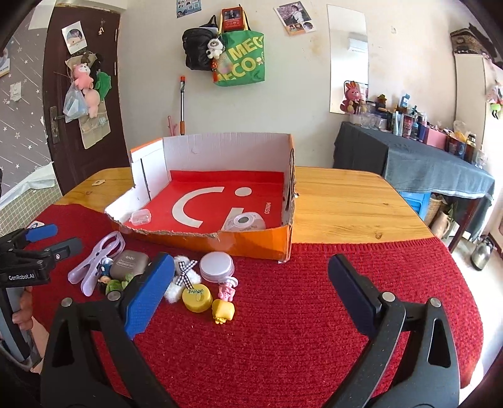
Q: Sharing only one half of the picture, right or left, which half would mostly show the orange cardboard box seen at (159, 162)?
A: Left
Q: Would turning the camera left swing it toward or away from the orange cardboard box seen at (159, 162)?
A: Toward
